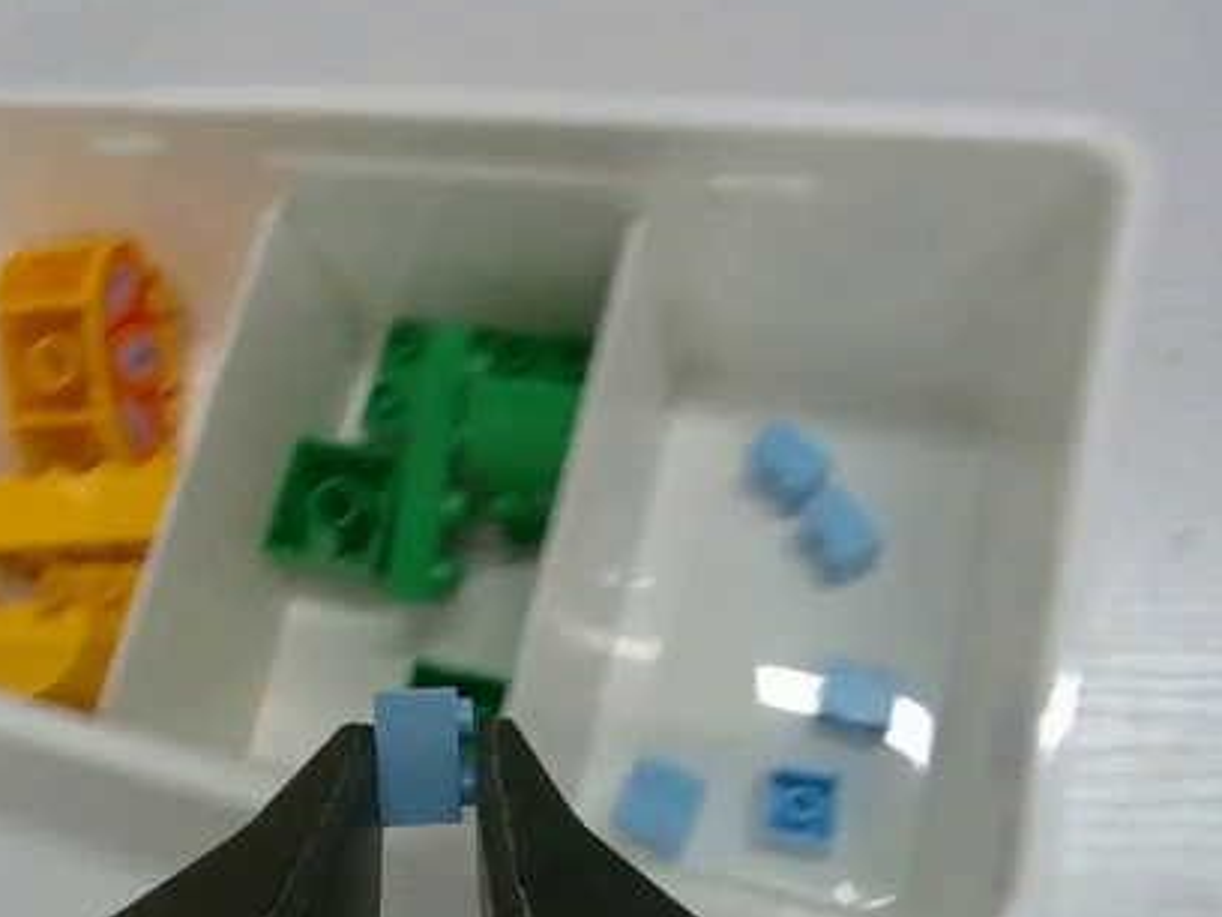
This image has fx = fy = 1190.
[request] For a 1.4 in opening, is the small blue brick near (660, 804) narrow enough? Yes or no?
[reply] Yes
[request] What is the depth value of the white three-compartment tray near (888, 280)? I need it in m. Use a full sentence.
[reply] The distance between the lens and the white three-compartment tray near (888, 280) is 0.239 m.
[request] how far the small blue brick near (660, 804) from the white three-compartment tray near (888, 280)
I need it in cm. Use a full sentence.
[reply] The distance separating the small blue brick near (660, 804) and the white three-compartment tray near (888, 280) is roughly 12.0 cm.
